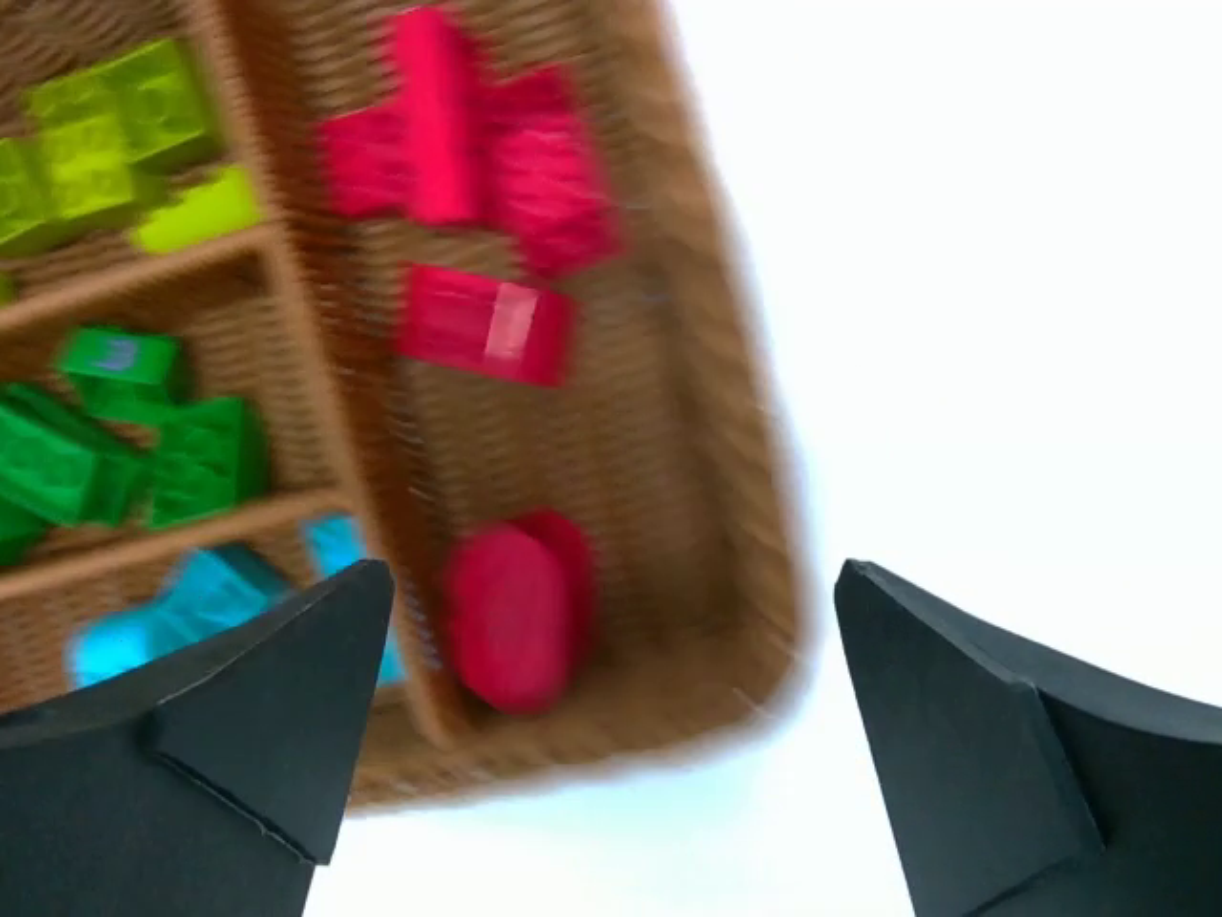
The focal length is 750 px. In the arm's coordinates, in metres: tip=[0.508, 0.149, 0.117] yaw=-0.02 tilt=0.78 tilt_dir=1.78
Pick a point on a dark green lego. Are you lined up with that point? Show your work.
Dark green lego: pixel (210, 463)
Spot straight below the gripper: (687, 496)
Offset right in the image ≈ -0.167 m
Offset up in the image ≈ 0.013 m
Image right, in the arm's axes = (cos(yaw), sin(yaw)) = (cos(-0.02), sin(-0.02)) = (1.000, -0.020)
Image up, in the arm's axes = (-sin(yaw), cos(yaw)) = (0.020, 1.000)
Move = offset right * image right + offset up * image up = -0.167 * (1.000, -0.020) + 0.013 * (0.020, 1.000) = (-0.167, 0.016) m
Target = tip + move = (0.508, 0.149) + (-0.167, 0.016) = (0.341, 0.165) m
Distance to move = sqrt((-0.167)^2 + 0.016^2) = 0.168 m
Lined up (within 0.02 m)? 0.168 >= 0.02, so no
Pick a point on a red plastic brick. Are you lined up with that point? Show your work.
Red plastic brick: pixel (503, 329)
Spot straight below the gripper: (687, 496)
Offset right in the image ≈ -0.056 m
Offset up in the image ≈ 0.057 m
Image right, in the arm's axes = (cos(yaw), sin(yaw)) = (cos(-0.02), sin(-0.02)) = (1.000, -0.020)
Image up, in the arm's axes = (-sin(yaw), cos(yaw)) = (0.020, 1.000)
Move = offset right * image right + offset up * image up = -0.056 * (1.000, -0.020) + 0.057 * (0.020, 1.000) = (-0.055, 0.058) m
Target = tip + move = (0.508, 0.149) + (-0.055, 0.058) = (0.453, 0.207) m
Distance to move = sqrt((-0.055)^2 + 0.058^2) = 0.080 m
Lined up (within 0.02 m)? 0.080 >= 0.02, so no
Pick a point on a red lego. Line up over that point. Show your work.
Red lego: pixel (434, 58)
Spot straight below the gripper: (687, 496)
Offset right in the image ≈ -0.071 m
Offset up in the image ≈ 0.137 m
Image right, in the arm's axes = (cos(yaw), sin(yaw)) = (cos(-0.02), sin(-0.02)) = (1.000, -0.020)
Image up, in the arm's axes = (-sin(yaw), cos(yaw)) = (0.020, 1.000)
Move = offset right * image right + offset up * image up = -0.071 * (1.000, -0.020) + 0.137 * (0.020, 1.000) = (-0.068, 0.138) m
Target = tip + move = (0.508, 0.149) + (-0.068, 0.138) = (0.440, 0.287) m
Distance to move = sqrt((-0.068)^2 + 0.138^2) = 0.154 m
Lined up already (within 0.02 m)? 0.154 >= 0.02, so no
